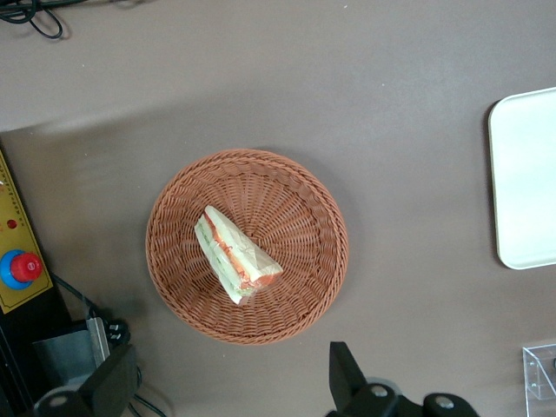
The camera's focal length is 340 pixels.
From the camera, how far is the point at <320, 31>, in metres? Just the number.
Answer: 0.484
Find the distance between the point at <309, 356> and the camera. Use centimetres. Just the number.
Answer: 56.9
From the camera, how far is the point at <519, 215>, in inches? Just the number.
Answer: 20.4
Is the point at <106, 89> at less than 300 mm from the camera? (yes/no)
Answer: no
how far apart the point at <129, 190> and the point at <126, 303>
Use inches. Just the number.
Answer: 7.5
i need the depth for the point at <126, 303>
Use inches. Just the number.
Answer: 22.1
